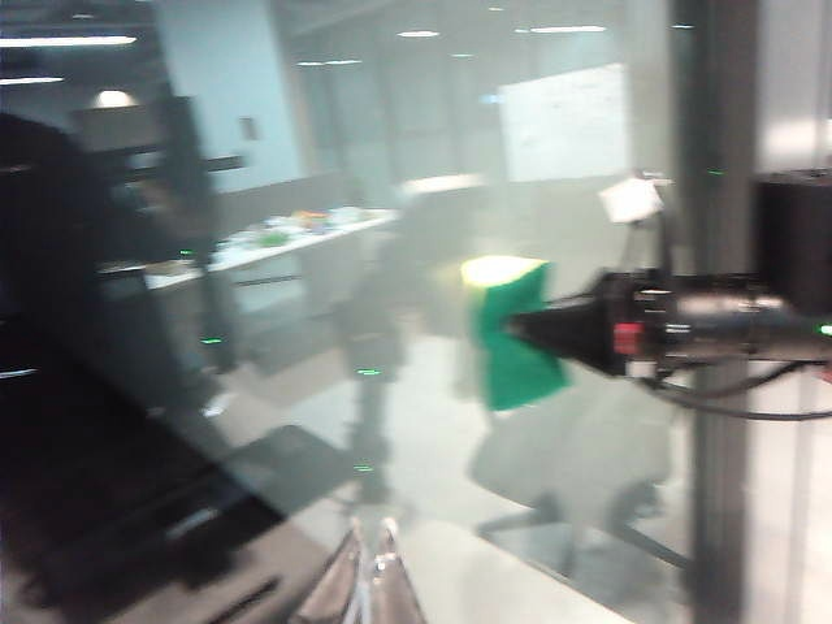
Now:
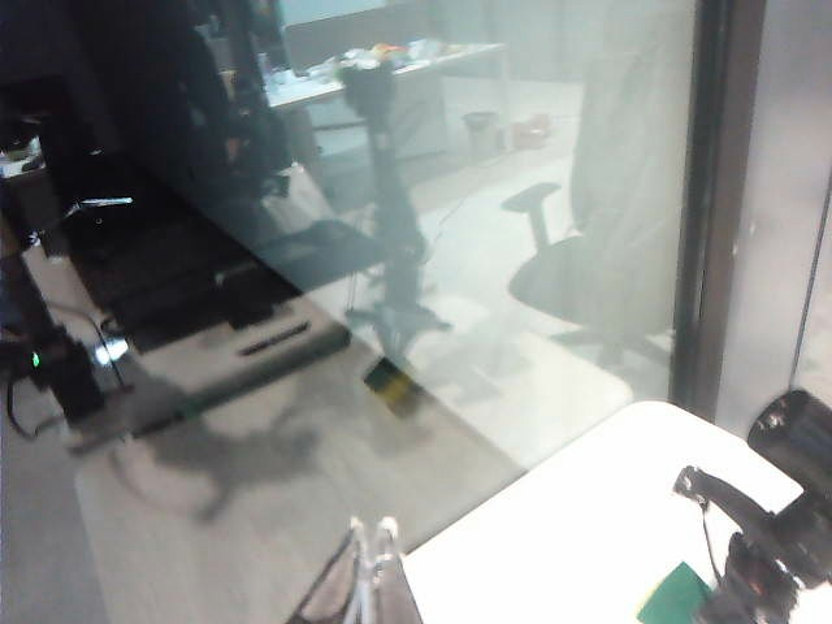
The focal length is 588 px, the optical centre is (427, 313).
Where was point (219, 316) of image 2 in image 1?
[169, 578]
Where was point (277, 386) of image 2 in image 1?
out of view
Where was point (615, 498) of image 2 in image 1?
out of view
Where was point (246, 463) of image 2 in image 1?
out of view
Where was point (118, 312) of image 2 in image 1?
[45, 574]
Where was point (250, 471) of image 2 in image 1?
out of view
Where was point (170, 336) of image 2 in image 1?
[111, 605]
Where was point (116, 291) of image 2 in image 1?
[42, 546]
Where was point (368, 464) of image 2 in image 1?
out of view
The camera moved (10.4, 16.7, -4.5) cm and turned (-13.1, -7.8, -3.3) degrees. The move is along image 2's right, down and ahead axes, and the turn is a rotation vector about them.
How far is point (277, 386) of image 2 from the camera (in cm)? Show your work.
Match in image 1: out of view, so can't triangulate
Depth ≈ 100.0 cm
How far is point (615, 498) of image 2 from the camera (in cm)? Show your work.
Match in image 1: out of view, so can't triangulate
Depth ≈ 70.4 cm
